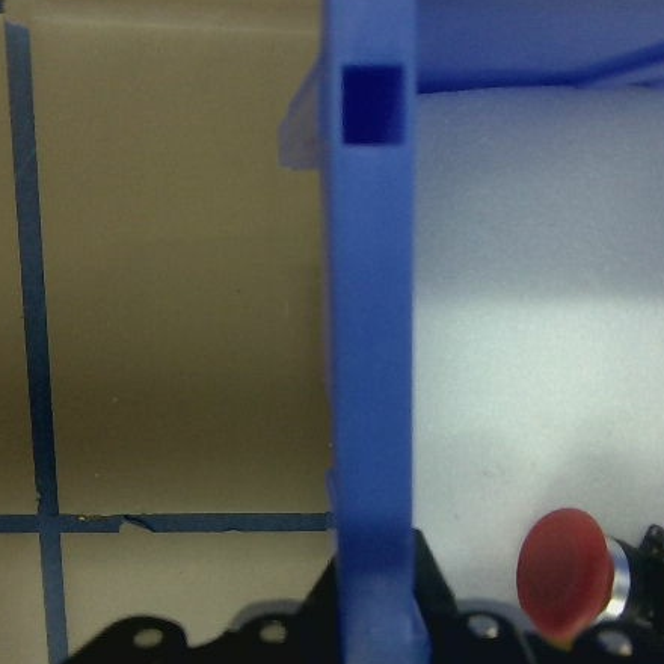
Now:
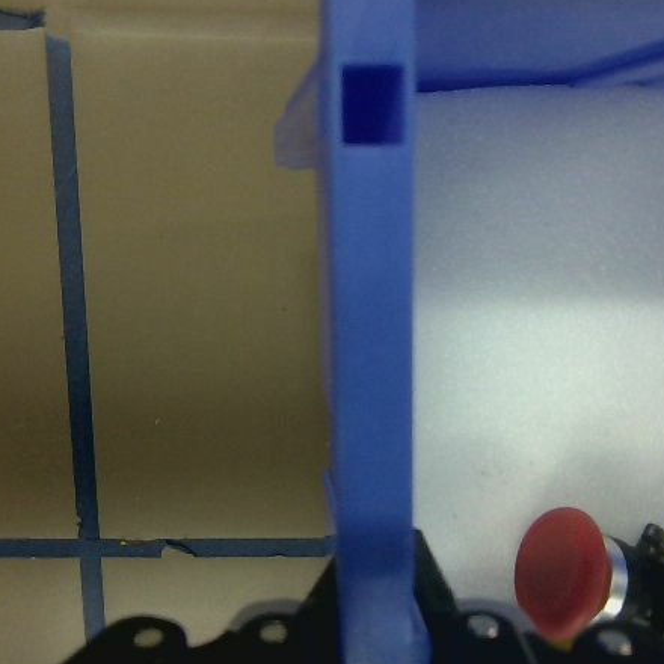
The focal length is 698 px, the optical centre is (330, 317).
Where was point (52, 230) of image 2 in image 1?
[11, 212]
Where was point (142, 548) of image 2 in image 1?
[102, 523]
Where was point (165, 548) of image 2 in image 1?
[123, 523]
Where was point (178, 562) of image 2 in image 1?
[137, 537]
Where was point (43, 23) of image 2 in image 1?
[2, 9]
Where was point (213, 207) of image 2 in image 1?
[170, 192]
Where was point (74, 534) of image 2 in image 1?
[33, 510]
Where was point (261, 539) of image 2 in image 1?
[217, 514]
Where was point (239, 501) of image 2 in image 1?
[195, 478]
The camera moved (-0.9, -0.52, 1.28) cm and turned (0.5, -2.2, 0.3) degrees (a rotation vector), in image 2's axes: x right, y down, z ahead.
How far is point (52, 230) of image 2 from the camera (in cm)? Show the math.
Match in image 1: (11, 212)
Lens distortion: small
Without the rotation = (11, 212) rotated by (-0.5, 2.2, -0.3) degrees = (43, 221)
Disparity in x = 43 - 52 = -9 px, too small to triangulate
Estimated depth ≈ 30.5 cm
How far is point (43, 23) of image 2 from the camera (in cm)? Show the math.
Match in image 1: (2, 9)
Lens distortion: small
Without the rotation = (2, 9) rotated by (-0.5, 2.2, -0.3) degrees = (34, 23)
Disparity in x = 34 - 43 = -9 px, too small to triangulate
Estimated depth ≈ 28.8 cm
